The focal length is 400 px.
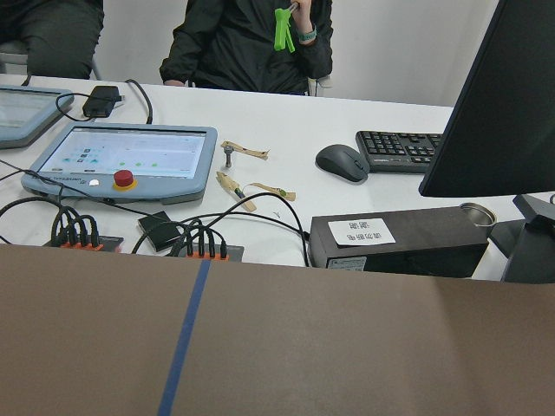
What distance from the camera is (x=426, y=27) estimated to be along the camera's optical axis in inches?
81.57

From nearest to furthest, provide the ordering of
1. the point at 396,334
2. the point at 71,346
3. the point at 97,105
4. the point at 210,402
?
the point at 210,402, the point at 71,346, the point at 396,334, the point at 97,105

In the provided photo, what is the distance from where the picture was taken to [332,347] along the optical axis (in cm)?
36.0

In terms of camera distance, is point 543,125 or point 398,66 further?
point 398,66

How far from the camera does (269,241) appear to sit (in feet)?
2.004

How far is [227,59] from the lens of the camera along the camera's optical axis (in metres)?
1.422

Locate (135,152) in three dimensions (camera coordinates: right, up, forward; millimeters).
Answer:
(-258, 97, 723)

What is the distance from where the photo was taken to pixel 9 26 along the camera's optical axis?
4.032 ft

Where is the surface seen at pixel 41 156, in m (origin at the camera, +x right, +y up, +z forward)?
(-0.414, 0.088, 0.698)

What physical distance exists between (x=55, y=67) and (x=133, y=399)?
1.048 m

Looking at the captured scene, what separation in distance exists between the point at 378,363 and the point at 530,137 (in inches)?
12.01

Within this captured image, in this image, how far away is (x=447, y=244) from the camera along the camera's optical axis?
527 millimetres

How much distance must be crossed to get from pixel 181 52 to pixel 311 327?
1.270 meters

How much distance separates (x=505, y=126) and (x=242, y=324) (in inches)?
13.54

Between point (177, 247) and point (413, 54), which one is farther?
point (413, 54)

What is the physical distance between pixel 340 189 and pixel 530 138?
32.7 cm

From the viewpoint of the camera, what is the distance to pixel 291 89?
1.487 metres

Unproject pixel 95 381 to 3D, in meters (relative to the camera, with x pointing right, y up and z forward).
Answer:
(-0.148, -0.142, 0.323)

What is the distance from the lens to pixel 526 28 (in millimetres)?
356

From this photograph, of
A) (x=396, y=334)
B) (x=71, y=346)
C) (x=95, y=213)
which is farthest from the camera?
(x=95, y=213)

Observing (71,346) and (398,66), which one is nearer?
(71,346)

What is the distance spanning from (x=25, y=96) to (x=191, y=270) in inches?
28.29

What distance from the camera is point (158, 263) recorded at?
424mm
